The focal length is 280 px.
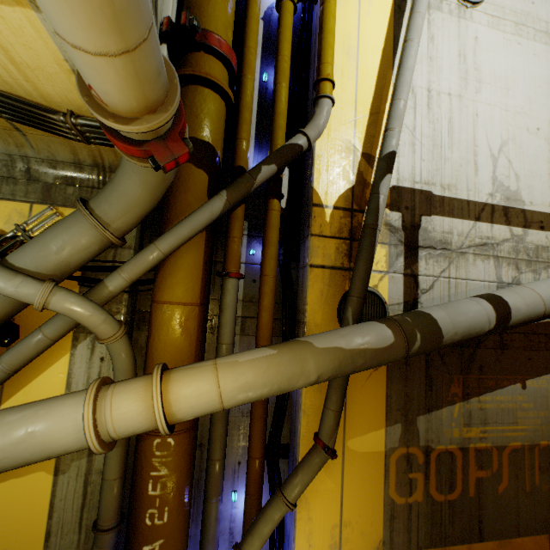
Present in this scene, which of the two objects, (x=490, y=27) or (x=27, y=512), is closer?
(x=27, y=512)

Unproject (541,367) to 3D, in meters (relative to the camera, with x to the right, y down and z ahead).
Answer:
(4.64, 1.60, 4.78)

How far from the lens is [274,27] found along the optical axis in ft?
15.9

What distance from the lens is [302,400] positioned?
3891 mm

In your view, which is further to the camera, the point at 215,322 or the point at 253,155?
the point at 253,155

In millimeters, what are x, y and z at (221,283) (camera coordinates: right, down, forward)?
(-830, 126, 4250)

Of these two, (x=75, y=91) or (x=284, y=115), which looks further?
(x=284, y=115)

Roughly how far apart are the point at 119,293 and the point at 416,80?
19.1 ft

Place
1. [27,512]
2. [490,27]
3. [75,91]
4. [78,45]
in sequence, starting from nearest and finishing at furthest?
[78,45] < [75,91] < [27,512] < [490,27]

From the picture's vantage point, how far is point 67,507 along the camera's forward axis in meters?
3.22

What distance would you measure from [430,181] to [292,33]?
3.58 metres

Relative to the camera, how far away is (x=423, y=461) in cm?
418

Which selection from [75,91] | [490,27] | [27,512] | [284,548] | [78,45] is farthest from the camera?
[490,27]

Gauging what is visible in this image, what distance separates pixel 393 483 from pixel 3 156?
22.3 ft

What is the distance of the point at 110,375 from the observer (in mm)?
3436

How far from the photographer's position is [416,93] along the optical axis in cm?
477

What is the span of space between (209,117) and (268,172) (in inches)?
44.3

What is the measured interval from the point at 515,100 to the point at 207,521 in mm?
8611

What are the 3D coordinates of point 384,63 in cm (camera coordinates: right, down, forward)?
(187, -361, 469)

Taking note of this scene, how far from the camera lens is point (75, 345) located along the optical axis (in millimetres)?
3389

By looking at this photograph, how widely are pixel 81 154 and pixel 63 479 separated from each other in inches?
154

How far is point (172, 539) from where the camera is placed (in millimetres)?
3232

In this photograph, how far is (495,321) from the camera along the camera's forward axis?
3.20m
